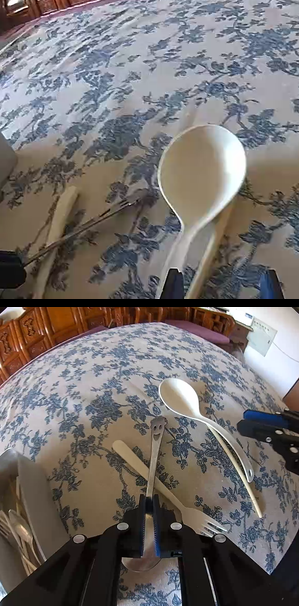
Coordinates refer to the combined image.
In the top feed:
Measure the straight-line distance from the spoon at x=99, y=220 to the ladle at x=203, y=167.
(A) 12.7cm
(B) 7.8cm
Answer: B
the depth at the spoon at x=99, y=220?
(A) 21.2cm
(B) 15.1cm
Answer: A
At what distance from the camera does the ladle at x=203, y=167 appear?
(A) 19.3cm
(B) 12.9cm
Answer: A
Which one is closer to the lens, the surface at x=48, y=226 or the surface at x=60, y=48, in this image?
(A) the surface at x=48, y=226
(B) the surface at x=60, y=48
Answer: A
